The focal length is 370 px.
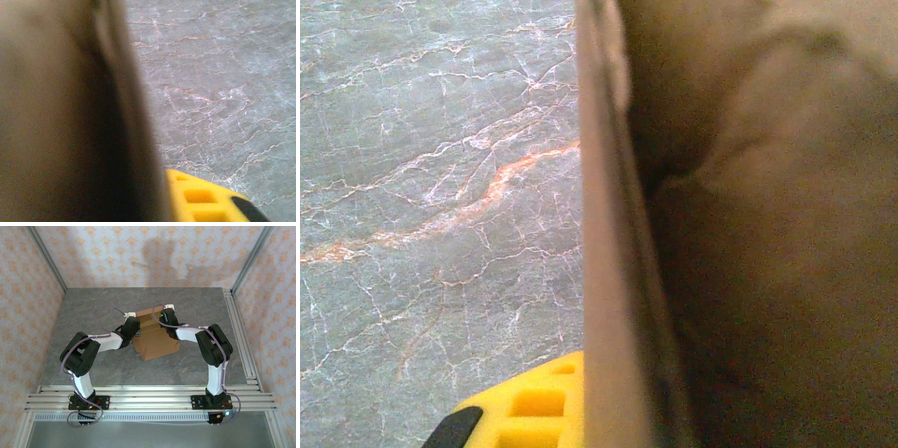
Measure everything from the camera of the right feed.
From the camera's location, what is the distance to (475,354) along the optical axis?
14.3 cm

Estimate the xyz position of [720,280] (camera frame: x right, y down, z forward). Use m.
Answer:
(0.055, 0.024, 0.160)

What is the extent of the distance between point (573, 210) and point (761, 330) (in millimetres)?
96

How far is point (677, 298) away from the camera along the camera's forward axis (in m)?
0.155

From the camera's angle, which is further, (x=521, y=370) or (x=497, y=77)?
(x=497, y=77)

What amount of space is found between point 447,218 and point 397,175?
3.6 cm

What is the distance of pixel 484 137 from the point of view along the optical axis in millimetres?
187

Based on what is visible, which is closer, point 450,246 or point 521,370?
point 521,370

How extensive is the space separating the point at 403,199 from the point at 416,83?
0.073 meters

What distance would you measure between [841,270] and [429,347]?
17.8 cm

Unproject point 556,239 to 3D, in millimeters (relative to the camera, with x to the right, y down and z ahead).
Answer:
(-17, 7, 165)

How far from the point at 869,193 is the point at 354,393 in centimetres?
24.2

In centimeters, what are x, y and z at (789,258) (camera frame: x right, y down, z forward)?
(8.8, 1.5, 16.5)

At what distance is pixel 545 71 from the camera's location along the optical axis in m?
0.208

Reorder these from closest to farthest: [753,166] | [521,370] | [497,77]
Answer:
1. [521,370]
2. [753,166]
3. [497,77]

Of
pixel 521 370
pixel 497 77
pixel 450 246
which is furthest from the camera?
pixel 497 77

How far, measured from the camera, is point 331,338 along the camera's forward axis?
0.469ft

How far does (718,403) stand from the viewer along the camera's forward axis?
14.0 cm

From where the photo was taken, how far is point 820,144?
0.190 metres

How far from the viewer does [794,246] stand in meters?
0.167

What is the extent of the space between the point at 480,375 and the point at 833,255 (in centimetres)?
16.1

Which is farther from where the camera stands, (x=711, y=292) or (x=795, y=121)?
(x=795, y=121)

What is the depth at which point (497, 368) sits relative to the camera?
0.141 metres
